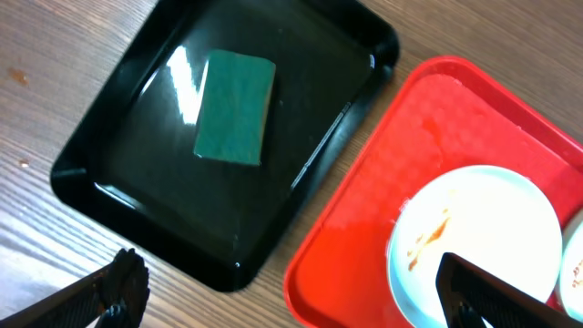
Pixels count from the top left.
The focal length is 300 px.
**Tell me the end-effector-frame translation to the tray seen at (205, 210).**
Left by 8.3 centimetres, down by 9.1 centimetres and forward by 16.3 centimetres

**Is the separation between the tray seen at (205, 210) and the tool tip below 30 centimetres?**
Yes

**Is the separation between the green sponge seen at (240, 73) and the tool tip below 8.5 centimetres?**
No

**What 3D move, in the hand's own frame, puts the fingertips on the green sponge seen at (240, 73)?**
Left by 4.3 centimetres, up by 3.2 centimetres and forward by 18.4 centimetres

